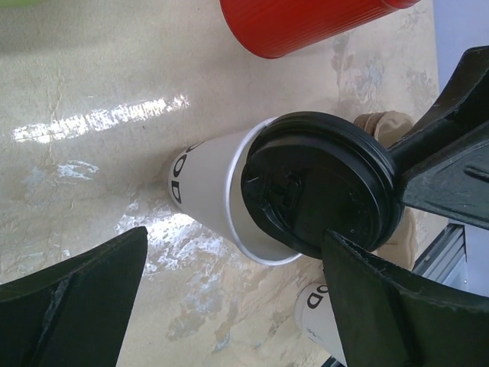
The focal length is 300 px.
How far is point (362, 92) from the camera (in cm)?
40.7
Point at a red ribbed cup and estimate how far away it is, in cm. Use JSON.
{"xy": [272, 28], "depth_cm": 24.9}
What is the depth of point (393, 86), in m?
0.455
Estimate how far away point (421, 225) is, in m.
0.555
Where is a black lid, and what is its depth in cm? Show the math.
Location: (318, 175)
Edge pixels: (252, 146), (394, 227)
Size in the image = sqrt((394 - 252)**2 + (227 - 146)**2) = 163 px
True size ~ 8.1 cm
Depth = focal length * true size / size in the image = 300 * 8.1 / 163 = 14.9 cm
